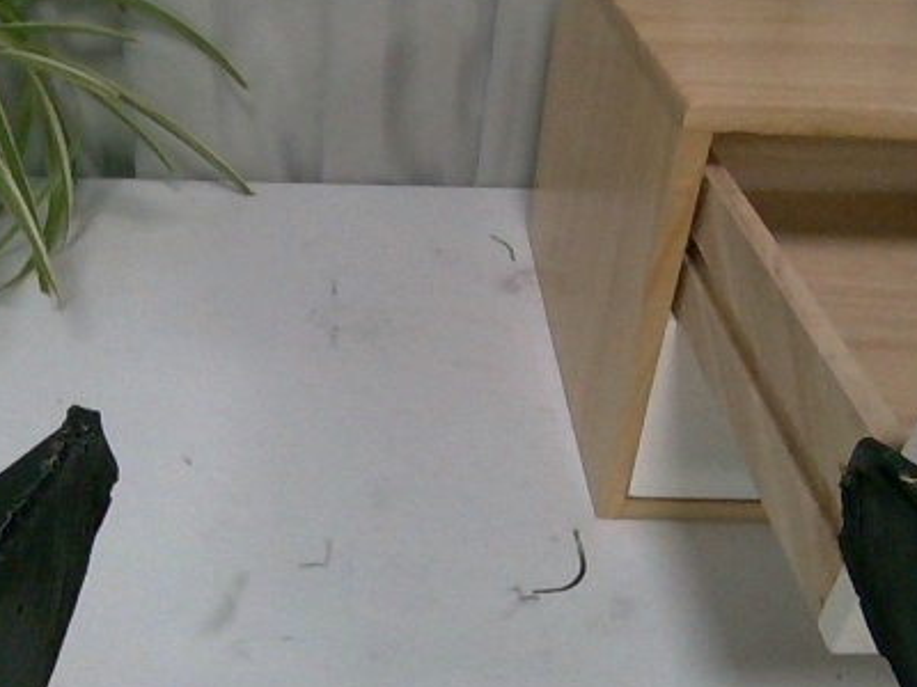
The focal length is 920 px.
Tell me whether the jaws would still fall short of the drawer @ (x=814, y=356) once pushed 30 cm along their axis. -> No
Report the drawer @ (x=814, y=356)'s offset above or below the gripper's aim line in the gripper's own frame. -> Down: 8.2 cm
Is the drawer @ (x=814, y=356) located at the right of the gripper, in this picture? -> Yes
